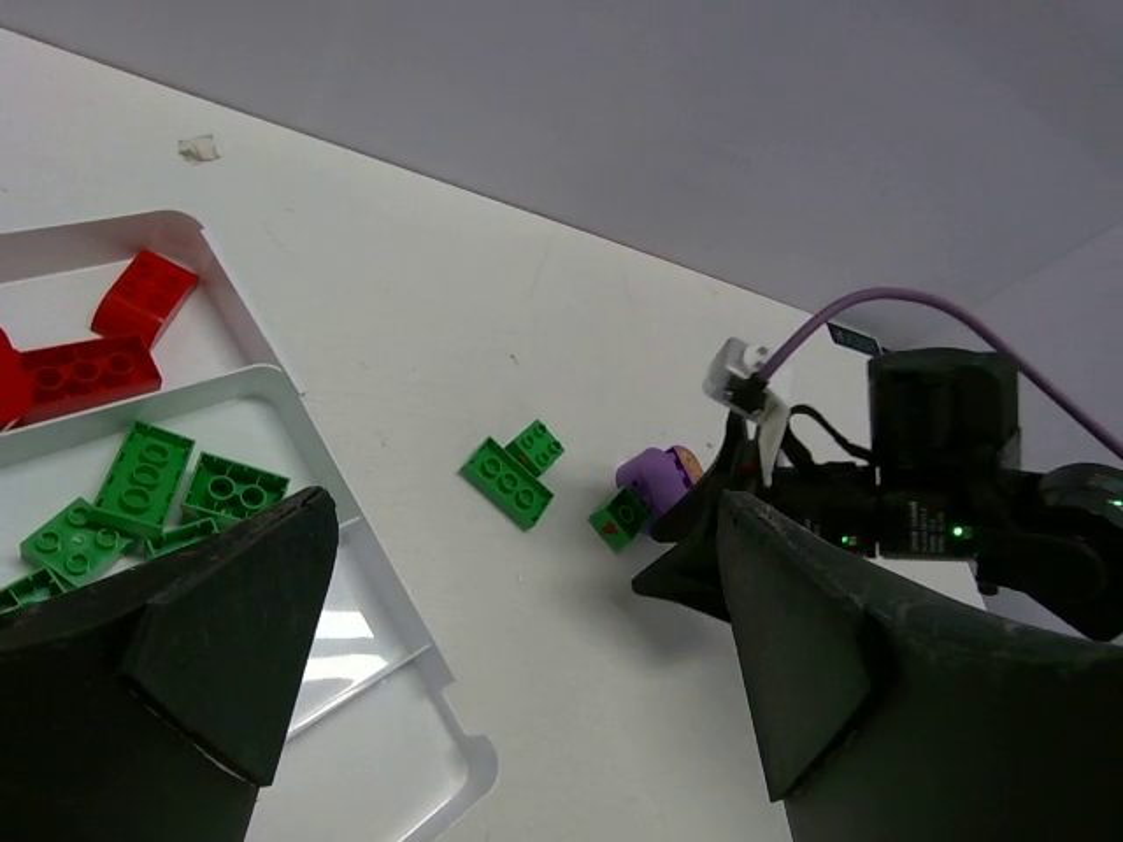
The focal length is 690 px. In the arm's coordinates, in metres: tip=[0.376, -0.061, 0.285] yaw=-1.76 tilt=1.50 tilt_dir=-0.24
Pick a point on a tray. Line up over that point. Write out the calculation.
Tray: at (228, 395)
Where the gripper would land: (244, 719)
Offset right in the image ≈ -0.053 m
Offset up in the image ≈ 0.168 m
Image right, in the arm's axes = (cos(yaw), sin(yaw)) = (cos(-1.76), sin(-1.76)) = (-0.188, -0.982)
Image up, in the arm's axes = (-sin(yaw), cos(yaw)) = (0.982, -0.188)
Move = offset right * image right + offset up * image up = -0.053 * (-0.188, -0.982) + 0.168 * (0.982, -0.188) = (0.175, 0.020) m
New position = tip + move = (0.376, -0.061) + (0.175, 0.020) = (0.551, -0.041) m
Distance to move = sqrt(0.175^2 + 0.020^2) = 0.176 m
Lined up before moving (within 0.02 m)? 0.176 >= 0.02, so no
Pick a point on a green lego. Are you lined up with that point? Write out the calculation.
Green lego: at (497, 474)
Where the gripper would land: (244, 719)
Offset right in the image ≈ 0.125 m
Offset up in the image ≈ 0.172 m
Image right, in the arm's axes = (cos(yaw), sin(yaw)) = (cos(-1.76), sin(-1.76)) = (-0.188, -0.982)
Image up, in the arm's axes = (-sin(yaw), cos(yaw)) = (0.982, -0.188)
Move = offset right * image right + offset up * image up = 0.125 * (-0.188, -0.982) + 0.172 * (0.982, -0.188) = (0.145, -0.155) m
New position = tip + move = (0.376, -0.061) + (0.145, -0.155) = (0.521, -0.216) m
Distance to move = sqrt(0.145^2 + (-0.155)^2) = 0.212 m
Lined up (within 0.02 m)? 0.212 >= 0.02, so no
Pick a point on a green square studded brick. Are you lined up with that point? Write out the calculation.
Green square studded brick: at (536, 448)
Where the gripper would land: (244, 719)
Offset right in the image ≈ 0.150 m
Offset up in the image ≈ 0.197 m
Image right, in the arm's axes = (cos(yaw), sin(yaw)) = (cos(-1.76), sin(-1.76)) = (-0.188, -0.982)
Image up, in the arm's axes = (-sin(yaw), cos(yaw)) = (0.982, -0.188)
Move = offset right * image right + offset up * image up = 0.150 * (-0.188, -0.982) + 0.197 * (0.982, -0.188) = (0.165, -0.184) m
New position = tip + move = (0.376, -0.061) + (0.165, -0.184) = (0.541, -0.245) m
Distance to move = sqrt(0.165^2 + (-0.184)^2) = 0.247 m
Lined up (within 0.02 m)? 0.247 >= 0.02, so no
